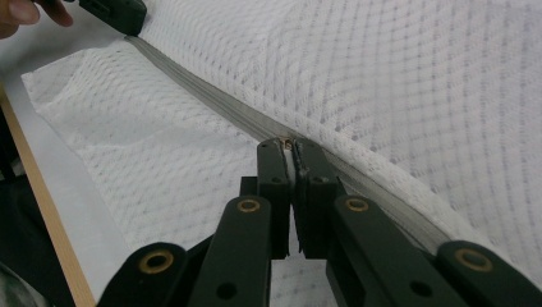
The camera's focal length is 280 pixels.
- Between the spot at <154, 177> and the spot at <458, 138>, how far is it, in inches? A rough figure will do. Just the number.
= 6
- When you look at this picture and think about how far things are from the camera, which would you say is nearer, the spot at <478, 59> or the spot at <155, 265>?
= spot at <155, 265>
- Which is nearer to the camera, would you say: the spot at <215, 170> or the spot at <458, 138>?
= spot at <458, 138>
